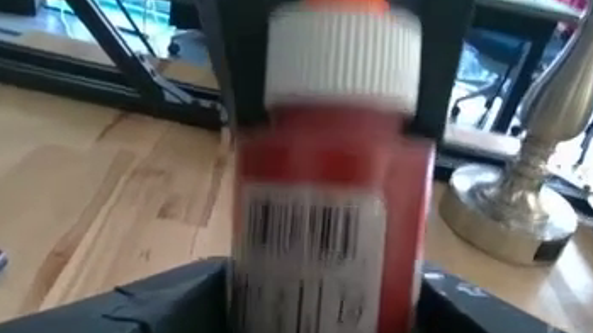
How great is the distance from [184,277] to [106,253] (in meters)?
0.33

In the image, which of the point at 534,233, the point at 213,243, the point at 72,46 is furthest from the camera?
the point at 72,46

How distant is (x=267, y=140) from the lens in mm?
84

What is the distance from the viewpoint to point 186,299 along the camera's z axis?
0.08 m

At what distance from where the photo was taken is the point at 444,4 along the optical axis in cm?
9.8

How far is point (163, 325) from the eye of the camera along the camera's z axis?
68 millimetres

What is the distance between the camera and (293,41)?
0.08m

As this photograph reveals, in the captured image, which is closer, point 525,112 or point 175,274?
point 175,274

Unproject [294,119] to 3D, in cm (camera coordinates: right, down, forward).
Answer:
(0.0, -0.7, 8.3)

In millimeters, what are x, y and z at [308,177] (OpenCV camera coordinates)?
(2, 2, 82)

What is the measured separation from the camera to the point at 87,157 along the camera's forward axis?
498mm

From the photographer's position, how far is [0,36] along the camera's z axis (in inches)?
24.45

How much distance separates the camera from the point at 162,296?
77mm

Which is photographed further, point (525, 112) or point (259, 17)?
point (525, 112)

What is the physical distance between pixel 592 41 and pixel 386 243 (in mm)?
463

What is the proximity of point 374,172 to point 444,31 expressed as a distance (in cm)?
3.2

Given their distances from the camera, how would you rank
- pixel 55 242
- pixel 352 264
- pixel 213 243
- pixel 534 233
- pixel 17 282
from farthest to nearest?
pixel 534 233 > pixel 213 243 > pixel 55 242 > pixel 17 282 > pixel 352 264

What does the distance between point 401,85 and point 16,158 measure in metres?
0.47

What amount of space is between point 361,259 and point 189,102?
1.750ft

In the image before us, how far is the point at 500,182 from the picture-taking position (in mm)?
538

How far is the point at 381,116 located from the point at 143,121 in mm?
532

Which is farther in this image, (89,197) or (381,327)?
(89,197)

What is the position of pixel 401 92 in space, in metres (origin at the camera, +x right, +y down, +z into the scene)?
(0.016, -0.011, 0.084)
